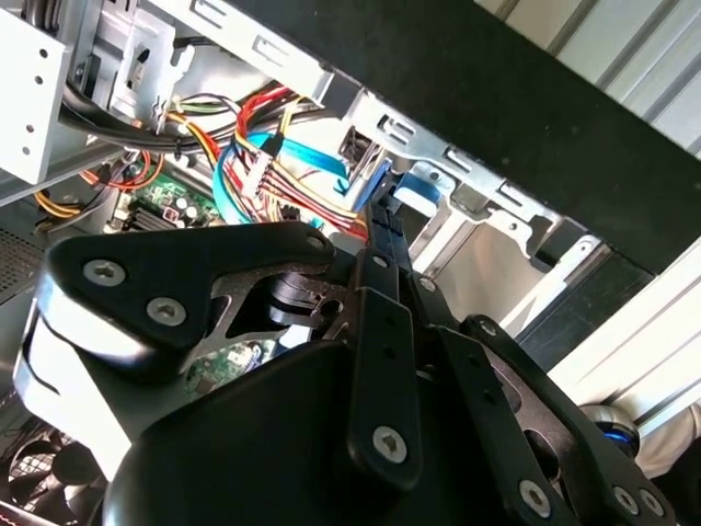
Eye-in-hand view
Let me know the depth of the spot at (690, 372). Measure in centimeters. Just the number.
36.7
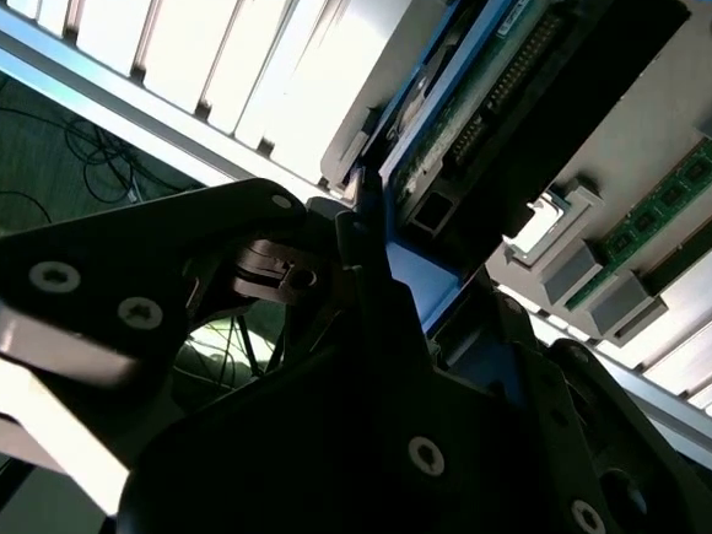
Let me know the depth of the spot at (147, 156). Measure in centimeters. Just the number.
122.4
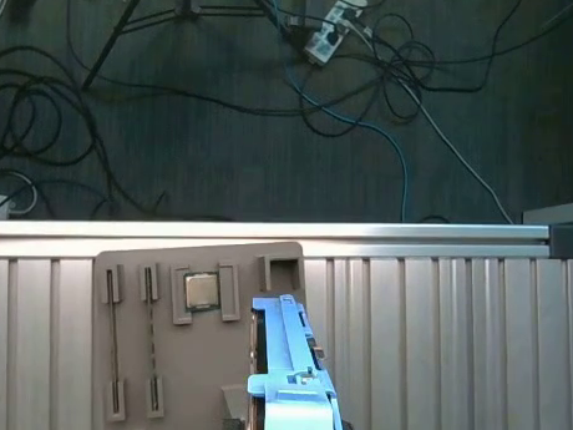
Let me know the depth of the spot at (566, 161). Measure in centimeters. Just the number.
160.1
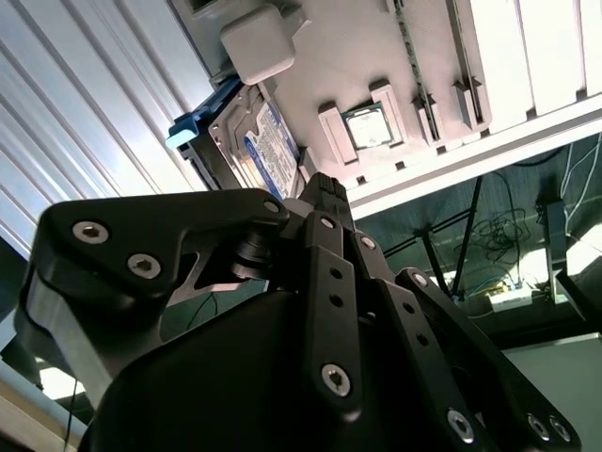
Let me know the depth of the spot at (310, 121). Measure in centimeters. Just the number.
33.4
